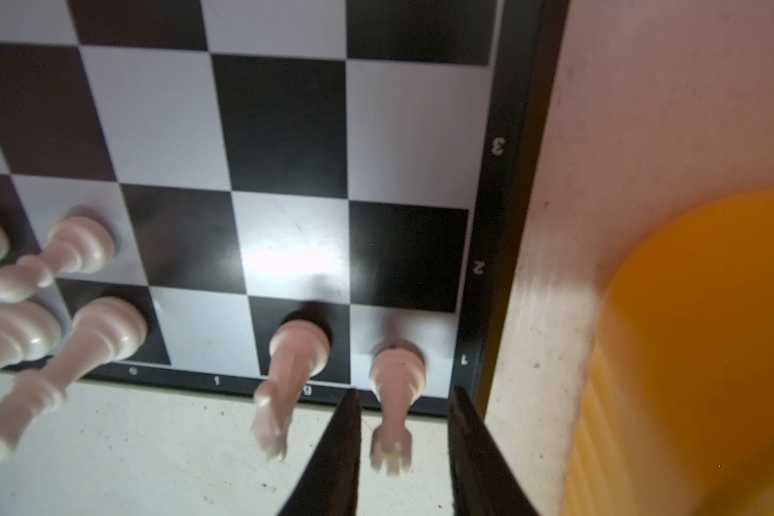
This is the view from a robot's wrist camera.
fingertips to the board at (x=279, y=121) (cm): 7.8
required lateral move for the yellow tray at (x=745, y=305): right
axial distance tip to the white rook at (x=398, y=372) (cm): 0.8
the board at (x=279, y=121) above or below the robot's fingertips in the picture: above
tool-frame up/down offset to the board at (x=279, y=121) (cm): up by 6.9
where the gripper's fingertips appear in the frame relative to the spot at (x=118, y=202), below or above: below
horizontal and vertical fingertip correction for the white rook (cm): right by 0.0 / up by 0.3
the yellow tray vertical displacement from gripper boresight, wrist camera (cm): up by 4.5
